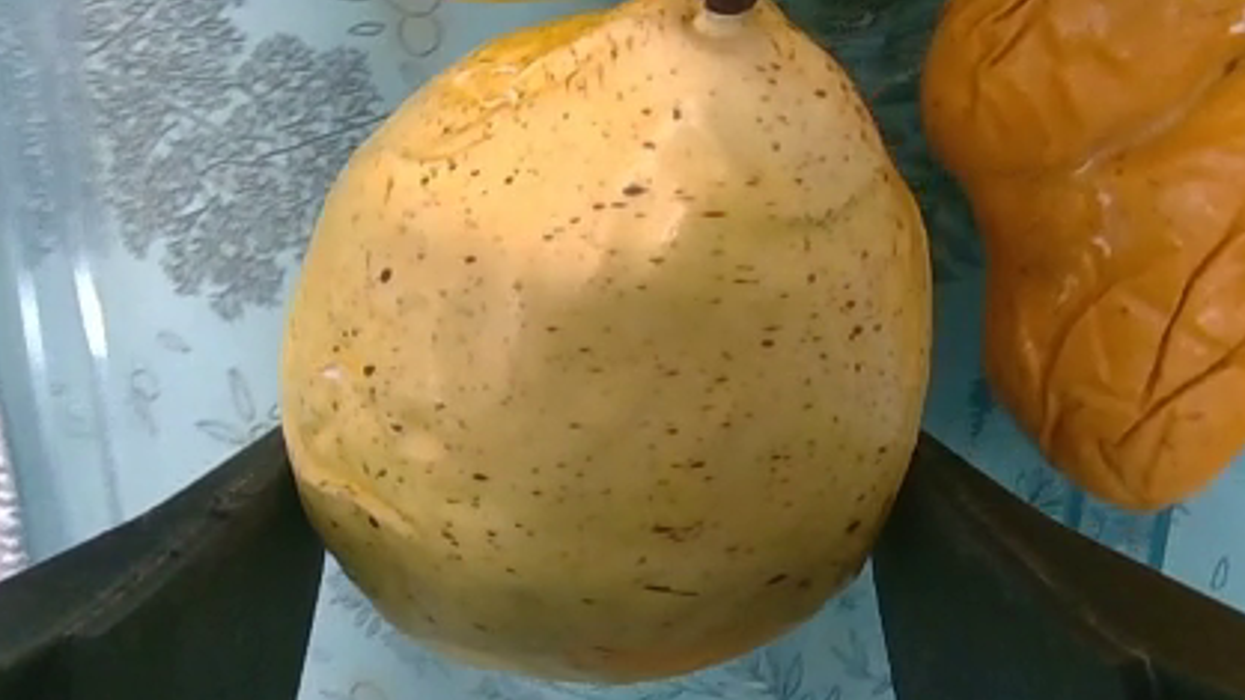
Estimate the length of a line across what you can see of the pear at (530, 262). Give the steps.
True span ≈ 6.2 cm
Endpoints: (294, 306), (909, 193)
Span in the image = √((909 - 294)² + (306 - 193)²) = 625 px
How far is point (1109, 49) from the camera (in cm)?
12.4
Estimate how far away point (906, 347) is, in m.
0.11
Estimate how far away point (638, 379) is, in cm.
10.2
